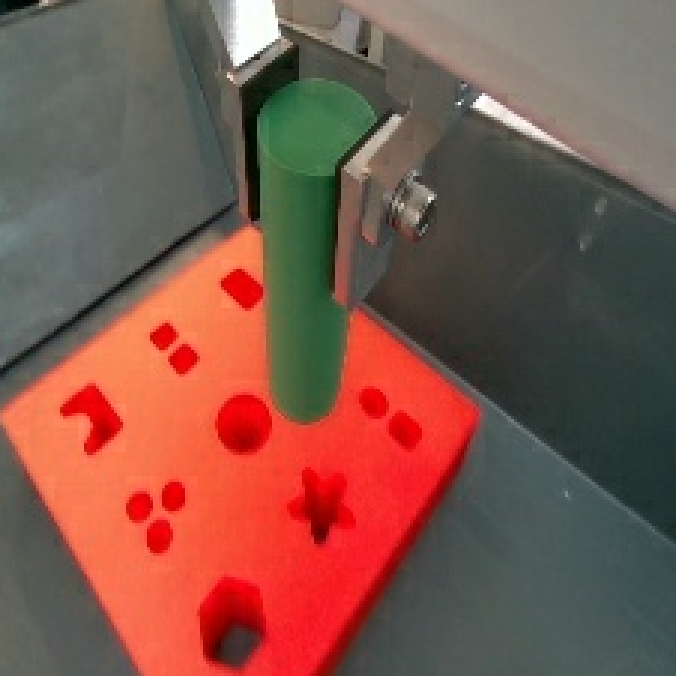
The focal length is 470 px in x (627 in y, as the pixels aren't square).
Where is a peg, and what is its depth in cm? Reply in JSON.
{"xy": [309, 279], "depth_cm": 13.5}
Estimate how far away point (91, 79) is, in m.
0.45
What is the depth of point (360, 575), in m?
0.25
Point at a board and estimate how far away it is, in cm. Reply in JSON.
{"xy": [210, 518], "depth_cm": 26.6}
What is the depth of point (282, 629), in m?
0.23
